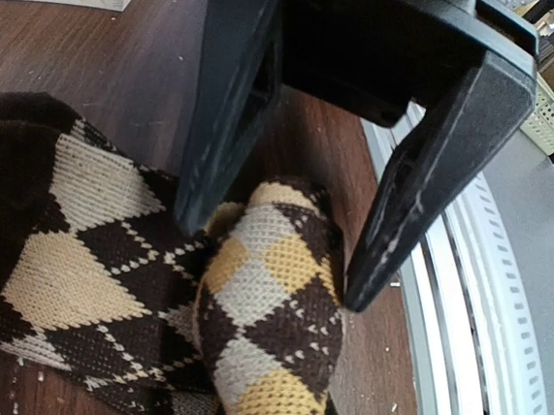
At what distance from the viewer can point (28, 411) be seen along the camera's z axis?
0.06 meters

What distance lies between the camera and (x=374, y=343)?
4.92 inches

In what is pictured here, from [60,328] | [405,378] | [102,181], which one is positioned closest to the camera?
[60,328]

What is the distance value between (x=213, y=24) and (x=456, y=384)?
0.598ft

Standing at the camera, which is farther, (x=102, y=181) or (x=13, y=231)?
(x=102, y=181)

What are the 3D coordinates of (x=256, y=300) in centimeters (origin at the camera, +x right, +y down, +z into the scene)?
(-0.5, 2.1, 7.2)

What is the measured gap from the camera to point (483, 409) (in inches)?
5.09

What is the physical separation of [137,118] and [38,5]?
12.9 centimetres

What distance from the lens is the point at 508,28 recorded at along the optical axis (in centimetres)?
7.1

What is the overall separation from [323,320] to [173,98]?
12.4 centimetres

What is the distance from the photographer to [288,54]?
0.372ft

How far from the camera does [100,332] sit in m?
0.08

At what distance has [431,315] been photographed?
0.481 ft

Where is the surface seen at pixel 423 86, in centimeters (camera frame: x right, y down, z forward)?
(4.9, -4.1, 9.8)

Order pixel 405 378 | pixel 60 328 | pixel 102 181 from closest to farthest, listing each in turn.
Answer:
pixel 60 328, pixel 102 181, pixel 405 378

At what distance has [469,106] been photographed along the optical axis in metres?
0.07

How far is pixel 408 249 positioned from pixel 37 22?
0.22 metres

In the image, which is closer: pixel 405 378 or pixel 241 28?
pixel 241 28

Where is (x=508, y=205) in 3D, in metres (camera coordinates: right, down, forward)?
(0.215, -0.005, 0.251)

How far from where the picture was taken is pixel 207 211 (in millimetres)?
89

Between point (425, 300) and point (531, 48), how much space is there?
0.12 meters

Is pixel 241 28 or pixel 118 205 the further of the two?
pixel 118 205

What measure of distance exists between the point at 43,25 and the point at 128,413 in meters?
0.20
